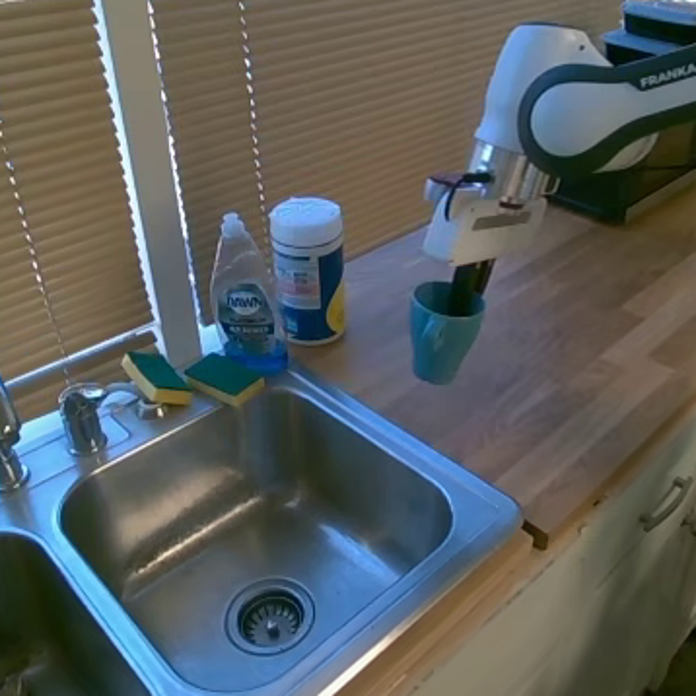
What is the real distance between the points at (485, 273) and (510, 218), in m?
0.069
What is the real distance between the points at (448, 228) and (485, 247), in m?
0.076
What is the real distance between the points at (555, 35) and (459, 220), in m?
0.204
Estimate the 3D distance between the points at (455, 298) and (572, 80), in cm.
30.2
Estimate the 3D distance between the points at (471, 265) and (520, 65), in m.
0.219
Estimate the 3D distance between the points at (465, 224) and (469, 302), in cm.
13.0
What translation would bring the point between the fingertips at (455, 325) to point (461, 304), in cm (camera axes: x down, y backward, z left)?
-2.6, 2.5, -0.4
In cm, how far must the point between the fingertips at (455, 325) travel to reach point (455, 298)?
3.9
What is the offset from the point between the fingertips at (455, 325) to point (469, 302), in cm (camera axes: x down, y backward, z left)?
-2.8, 2.5, -1.3
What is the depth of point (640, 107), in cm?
66.2
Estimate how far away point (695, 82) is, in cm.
64.2
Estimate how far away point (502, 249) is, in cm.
89.4
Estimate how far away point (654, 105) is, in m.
0.658
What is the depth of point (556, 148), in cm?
69.3
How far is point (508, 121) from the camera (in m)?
0.805
